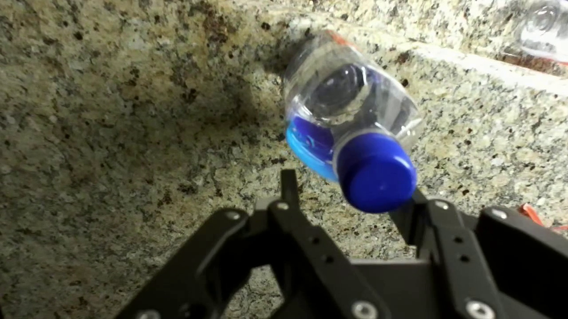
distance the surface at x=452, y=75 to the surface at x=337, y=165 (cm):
21.2
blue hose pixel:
no blue hose in this image
